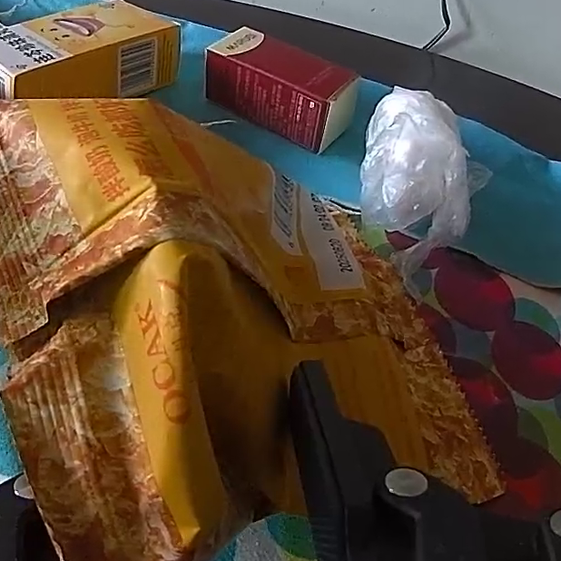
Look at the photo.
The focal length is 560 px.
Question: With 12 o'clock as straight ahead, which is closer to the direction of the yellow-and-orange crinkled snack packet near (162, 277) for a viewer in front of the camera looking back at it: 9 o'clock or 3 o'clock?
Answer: 3 o'clock

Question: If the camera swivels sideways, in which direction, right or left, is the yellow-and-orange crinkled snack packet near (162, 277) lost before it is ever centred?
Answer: right

